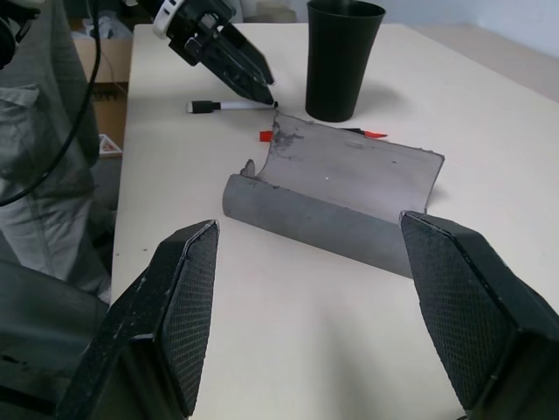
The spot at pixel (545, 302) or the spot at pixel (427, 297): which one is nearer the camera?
spot at pixel (545, 302)
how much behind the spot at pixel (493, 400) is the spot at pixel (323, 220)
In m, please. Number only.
0.190
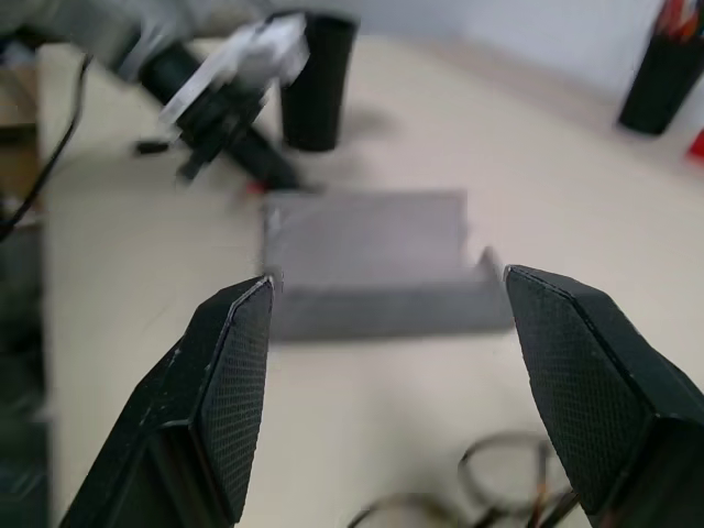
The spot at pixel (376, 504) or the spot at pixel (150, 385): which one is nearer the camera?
spot at pixel (150, 385)
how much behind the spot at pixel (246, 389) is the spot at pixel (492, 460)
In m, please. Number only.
0.124
